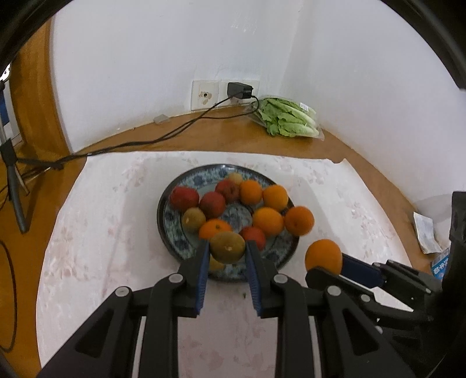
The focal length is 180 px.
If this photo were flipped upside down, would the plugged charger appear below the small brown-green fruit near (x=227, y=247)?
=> Yes.
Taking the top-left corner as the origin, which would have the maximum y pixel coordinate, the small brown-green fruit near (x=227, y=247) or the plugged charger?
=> The small brown-green fruit.
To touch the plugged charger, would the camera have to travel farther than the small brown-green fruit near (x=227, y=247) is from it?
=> Yes.
